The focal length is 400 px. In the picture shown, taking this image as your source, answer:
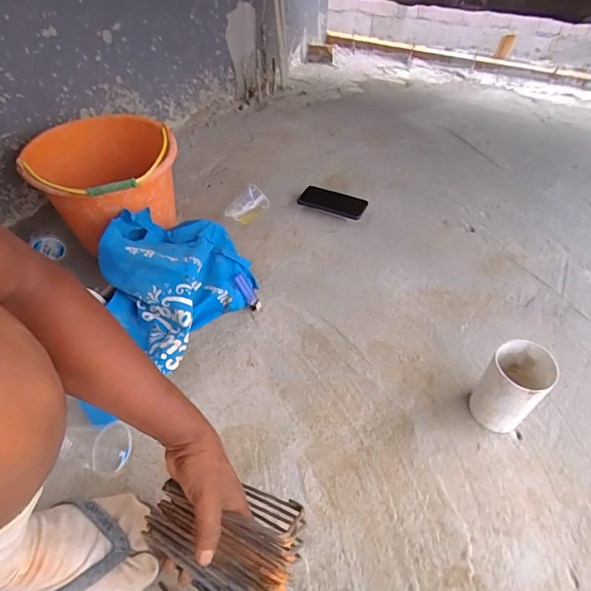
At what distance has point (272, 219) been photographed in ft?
3.352

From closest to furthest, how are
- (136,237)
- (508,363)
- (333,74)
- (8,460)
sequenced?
1. (8,460)
2. (508,363)
3. (136,237)
4. (333,74)

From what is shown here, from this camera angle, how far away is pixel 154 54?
1220 millimetres

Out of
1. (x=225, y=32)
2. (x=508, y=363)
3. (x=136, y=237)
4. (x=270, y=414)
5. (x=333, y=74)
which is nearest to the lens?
(x=508, y=363)

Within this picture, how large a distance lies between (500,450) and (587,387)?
21.5cm

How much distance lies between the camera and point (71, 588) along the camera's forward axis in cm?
46.0

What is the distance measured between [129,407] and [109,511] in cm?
24.0

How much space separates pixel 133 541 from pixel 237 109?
1.528 meters

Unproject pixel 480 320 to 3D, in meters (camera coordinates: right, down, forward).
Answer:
(0.366, 0.049, 0.782)

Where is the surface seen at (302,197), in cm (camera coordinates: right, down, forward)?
(1.9, -25.7, 103.9)

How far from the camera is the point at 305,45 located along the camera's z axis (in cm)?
211.0

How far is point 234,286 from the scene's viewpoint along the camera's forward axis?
786 mm

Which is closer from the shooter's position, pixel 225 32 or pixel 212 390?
pixel 212 390

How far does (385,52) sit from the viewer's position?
2.076 m

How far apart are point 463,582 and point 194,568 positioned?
1.145 ft

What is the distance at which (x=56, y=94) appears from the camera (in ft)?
3.228

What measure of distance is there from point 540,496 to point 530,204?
0.776 metres

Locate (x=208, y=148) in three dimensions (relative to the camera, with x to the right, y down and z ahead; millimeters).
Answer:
(-299, -506, 1362)

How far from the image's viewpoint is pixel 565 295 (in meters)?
0.830

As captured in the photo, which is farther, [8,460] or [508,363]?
[508,363]

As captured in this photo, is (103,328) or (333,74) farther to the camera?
(333,74)

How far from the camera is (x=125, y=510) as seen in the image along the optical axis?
1.732ft

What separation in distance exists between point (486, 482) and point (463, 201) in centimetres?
75.1
